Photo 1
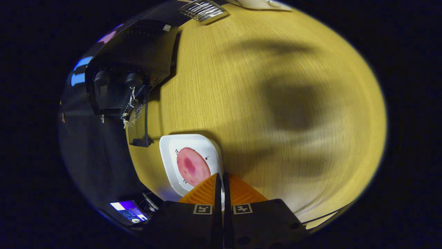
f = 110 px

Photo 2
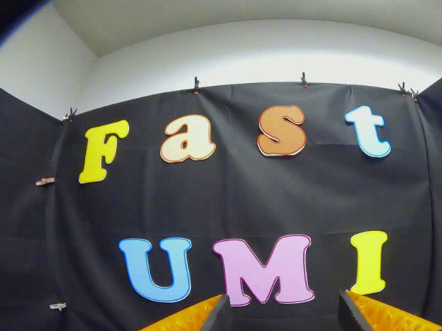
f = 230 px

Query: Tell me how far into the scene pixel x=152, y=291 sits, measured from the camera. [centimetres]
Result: Around 77.6 cm
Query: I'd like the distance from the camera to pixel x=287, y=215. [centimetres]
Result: Around 77.9 cm
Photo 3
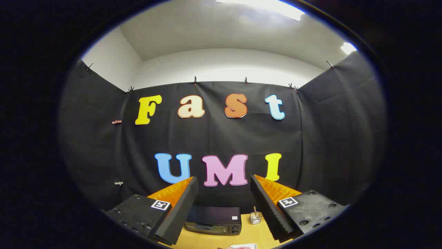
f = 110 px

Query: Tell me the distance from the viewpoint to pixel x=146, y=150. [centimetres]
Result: Around 76.6 cm
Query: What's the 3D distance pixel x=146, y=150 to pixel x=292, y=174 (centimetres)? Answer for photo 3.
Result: Around 129.4 cm
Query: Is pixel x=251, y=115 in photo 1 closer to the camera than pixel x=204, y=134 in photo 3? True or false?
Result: True
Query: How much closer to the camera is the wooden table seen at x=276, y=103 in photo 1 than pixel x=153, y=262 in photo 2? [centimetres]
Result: 71.1 cm
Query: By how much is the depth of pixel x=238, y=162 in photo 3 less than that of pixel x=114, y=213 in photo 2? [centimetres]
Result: 15.9 cm
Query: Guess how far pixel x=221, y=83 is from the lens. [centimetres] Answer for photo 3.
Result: Around 93.3 cm
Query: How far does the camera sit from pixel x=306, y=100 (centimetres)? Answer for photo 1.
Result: Around 9.4 cm
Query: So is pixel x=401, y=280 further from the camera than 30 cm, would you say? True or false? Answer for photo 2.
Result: True
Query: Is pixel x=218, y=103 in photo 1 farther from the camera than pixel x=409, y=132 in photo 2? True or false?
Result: False
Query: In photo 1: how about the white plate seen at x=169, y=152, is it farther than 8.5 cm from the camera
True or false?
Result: True
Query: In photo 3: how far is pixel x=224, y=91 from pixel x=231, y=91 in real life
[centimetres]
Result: Around 6.6 cm
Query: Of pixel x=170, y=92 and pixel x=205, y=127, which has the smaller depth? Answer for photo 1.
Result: Pixel x=205, y=127
